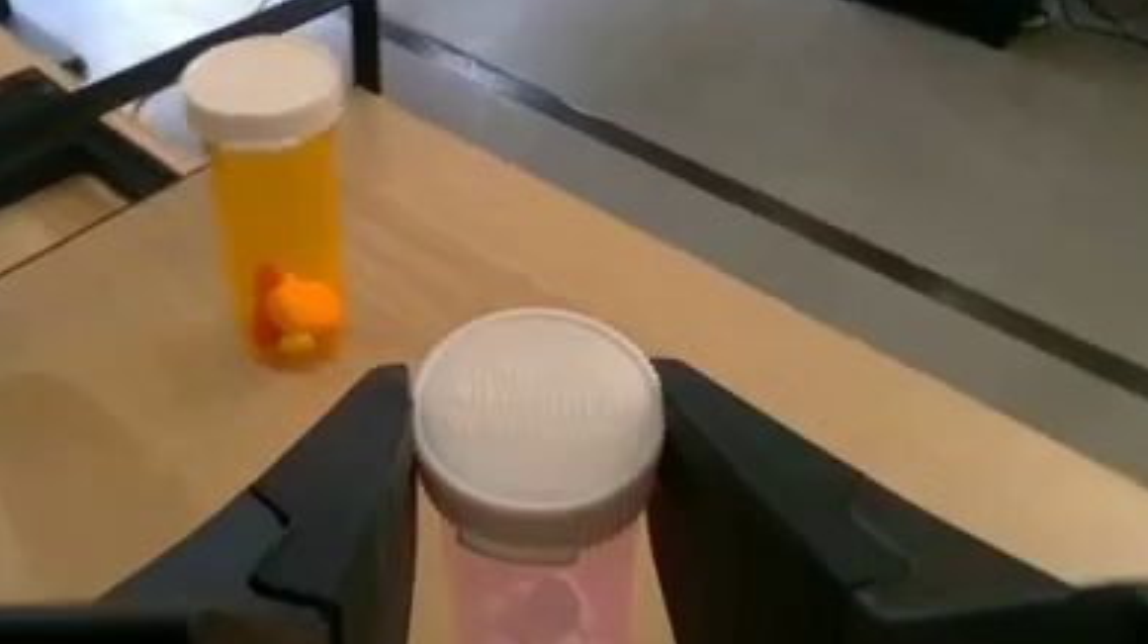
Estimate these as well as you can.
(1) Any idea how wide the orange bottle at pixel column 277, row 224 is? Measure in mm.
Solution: 23 millimeters
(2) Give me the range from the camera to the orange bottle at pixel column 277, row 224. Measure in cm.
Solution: 17.4 centimeters
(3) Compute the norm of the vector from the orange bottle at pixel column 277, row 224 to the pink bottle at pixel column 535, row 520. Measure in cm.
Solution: 10.0 centimeters
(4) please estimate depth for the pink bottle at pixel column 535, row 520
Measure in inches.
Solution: 3.4 inches
